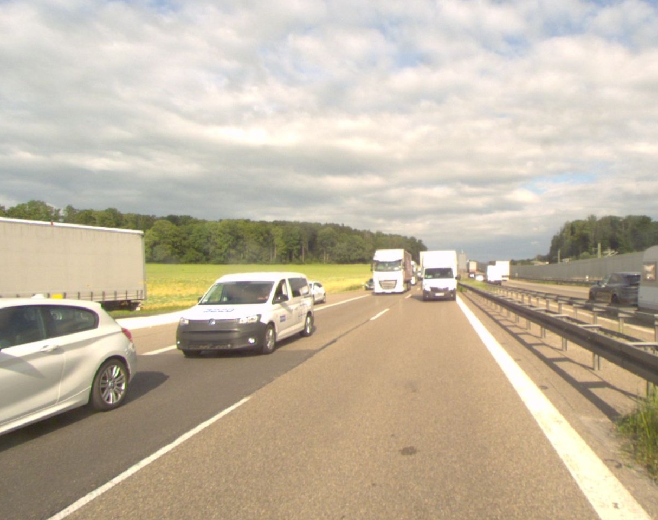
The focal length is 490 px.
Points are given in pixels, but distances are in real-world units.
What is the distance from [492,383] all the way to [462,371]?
3.19ft

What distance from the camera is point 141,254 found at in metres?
25.2

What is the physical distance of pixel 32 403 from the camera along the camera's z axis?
5.61 m

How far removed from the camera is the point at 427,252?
30.6m

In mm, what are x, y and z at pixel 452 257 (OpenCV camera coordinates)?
(7882, -155, 29571)

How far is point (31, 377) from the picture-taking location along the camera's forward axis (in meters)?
5.63

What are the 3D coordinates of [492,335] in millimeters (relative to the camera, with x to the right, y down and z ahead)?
(4426, 2005, 12386)

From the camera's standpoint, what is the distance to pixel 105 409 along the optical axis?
21.6ft

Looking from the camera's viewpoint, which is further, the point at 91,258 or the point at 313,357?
the point at 91,258

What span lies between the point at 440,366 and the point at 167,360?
6.26 metres

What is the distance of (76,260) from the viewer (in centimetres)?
2257

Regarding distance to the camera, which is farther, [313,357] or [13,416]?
[313,357]

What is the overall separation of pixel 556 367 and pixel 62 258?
1990cm

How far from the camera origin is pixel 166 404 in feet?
24.4

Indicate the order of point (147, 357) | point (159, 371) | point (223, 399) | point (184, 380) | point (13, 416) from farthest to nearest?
1. point (147, 357)
2. point (159, 371)
3. point (184, 380)
4. point (223, 399)
5. point (13, 416)

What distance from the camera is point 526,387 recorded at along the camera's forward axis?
659cm

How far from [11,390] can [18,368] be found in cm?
22

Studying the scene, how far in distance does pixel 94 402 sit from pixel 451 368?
5.21 m

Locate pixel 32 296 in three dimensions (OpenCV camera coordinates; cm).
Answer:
(-1031, 140, 2101)

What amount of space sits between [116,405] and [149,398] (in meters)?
1.14

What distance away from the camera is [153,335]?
57.5ft

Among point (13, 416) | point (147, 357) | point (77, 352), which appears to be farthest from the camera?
point (147, 357)

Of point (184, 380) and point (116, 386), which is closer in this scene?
point (116, 386)
